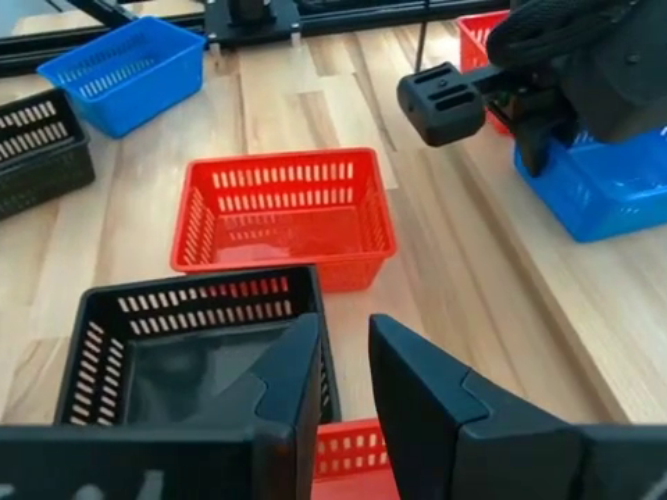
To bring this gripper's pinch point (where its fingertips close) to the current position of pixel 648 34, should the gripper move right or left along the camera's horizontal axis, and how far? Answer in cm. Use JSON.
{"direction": "right", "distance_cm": 14.1}

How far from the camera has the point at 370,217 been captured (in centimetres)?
35.6

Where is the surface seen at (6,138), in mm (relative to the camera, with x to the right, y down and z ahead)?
(-332, -114, 435)

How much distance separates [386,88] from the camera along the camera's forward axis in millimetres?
522

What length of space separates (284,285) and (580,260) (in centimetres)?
19.8

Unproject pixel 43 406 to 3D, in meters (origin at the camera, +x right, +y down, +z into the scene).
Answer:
(-0.194, 0.105, 0.288)

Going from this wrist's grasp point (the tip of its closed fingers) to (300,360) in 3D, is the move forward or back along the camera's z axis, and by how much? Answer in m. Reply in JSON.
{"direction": "back", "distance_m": 0.031}

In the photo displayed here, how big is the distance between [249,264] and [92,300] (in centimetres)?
10.4

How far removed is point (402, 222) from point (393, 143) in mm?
108

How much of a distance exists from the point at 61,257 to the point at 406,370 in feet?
1.248

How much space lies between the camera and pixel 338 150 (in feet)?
1.190

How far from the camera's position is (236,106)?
0.502 m

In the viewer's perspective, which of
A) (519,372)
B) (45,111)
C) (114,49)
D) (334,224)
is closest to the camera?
(519,372)

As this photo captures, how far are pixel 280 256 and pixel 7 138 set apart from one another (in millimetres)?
318

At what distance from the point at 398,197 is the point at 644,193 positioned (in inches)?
7.34

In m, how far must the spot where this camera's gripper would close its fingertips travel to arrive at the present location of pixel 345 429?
0.129

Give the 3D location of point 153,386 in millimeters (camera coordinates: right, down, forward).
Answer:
(-122, 93, 298)

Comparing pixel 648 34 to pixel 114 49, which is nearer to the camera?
pixel 648 34

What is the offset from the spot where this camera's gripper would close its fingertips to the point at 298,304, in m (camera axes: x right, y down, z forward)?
(-0.030, 0.020, 0.209)

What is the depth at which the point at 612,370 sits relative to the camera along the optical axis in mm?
261

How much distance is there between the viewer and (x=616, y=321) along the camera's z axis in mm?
279

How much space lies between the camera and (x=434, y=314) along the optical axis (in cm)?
33.3

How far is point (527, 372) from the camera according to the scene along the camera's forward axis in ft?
0.998

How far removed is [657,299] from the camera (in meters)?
0.287

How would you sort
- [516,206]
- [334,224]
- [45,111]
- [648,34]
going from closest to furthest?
[648,34]
[516,206]
[334,224]
[45,111]

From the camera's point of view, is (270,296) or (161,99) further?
(161,99)

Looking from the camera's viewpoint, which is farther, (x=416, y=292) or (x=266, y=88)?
(x=266, y=88)
